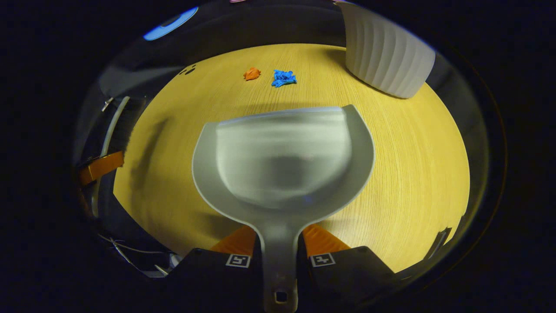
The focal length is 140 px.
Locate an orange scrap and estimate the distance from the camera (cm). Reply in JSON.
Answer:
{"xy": [252, 73], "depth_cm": 22.2}

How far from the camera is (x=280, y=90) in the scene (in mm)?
207

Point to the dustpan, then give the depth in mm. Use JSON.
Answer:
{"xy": [282, 160], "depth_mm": 158}

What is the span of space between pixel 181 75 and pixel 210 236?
0.635 metres

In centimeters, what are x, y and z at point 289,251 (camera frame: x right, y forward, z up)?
(0.9, 8.4, -7.9)

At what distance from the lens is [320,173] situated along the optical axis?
0.147 m

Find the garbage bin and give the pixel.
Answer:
(386, 61)

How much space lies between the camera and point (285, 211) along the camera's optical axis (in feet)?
0.437

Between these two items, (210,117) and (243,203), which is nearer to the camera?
(243,203)

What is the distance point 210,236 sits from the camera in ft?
0.450

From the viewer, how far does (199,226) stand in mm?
144

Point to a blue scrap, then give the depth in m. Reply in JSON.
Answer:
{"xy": [283, 78], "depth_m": 0.201}

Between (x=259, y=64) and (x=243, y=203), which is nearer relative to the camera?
(x=243, y=203)

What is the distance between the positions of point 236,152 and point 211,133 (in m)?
0.048

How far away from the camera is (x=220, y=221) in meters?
0.143

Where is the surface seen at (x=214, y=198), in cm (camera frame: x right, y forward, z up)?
(-6.5, 12.6, -4.4)

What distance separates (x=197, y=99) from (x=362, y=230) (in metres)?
0.384

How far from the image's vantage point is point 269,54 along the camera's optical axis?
0.913ft

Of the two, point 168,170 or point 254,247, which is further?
point 168,170

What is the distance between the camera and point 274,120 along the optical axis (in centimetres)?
17.1

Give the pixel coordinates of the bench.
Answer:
(412,174)

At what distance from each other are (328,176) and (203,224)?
171mm
